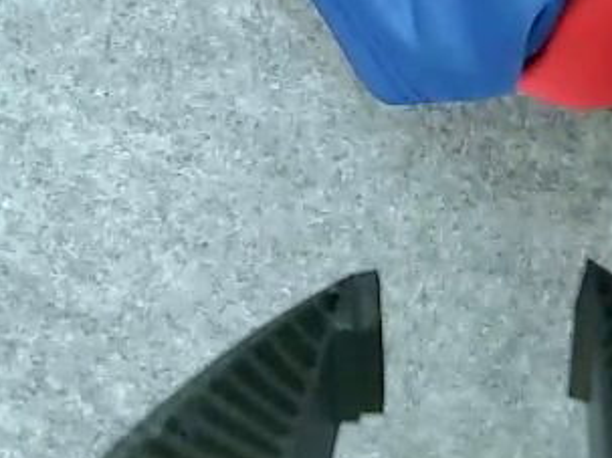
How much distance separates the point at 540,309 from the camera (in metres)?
0.247

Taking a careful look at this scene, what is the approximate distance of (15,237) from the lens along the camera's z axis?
0.911 feet

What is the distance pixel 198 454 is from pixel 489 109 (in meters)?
0.159

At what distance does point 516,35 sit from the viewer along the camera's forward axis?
169mm

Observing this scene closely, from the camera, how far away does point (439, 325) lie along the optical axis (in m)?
0.254

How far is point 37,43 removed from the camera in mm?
263

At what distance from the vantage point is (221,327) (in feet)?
0.886

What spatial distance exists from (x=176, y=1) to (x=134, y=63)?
0.070 feet

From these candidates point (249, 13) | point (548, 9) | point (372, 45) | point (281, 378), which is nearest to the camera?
point (281, 378)

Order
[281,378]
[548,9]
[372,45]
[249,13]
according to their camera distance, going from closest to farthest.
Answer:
[281,378] < [548,9] < [372,45] < [249,13]

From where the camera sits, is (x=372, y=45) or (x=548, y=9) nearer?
(x=548, y=9)

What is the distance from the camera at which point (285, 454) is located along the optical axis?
0.099 meters

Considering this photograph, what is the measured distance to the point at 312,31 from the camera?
24.4 centimetres

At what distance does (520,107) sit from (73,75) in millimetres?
124

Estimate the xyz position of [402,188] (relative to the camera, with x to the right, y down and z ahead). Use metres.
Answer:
(0.026, -0.011, 0.248)

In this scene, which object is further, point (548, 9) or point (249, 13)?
point (249, 13)

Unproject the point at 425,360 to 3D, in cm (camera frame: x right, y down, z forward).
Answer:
(3.3, 3.7, 25.8)

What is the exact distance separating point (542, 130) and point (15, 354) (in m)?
0.167

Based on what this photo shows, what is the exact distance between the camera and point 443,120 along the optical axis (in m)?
0.241

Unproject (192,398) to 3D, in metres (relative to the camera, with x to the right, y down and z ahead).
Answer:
(-0.013, 0.019, 0.109)

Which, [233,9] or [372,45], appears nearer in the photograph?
[372,45]

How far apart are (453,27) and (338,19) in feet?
0.150

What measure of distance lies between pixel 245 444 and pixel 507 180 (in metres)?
0.156
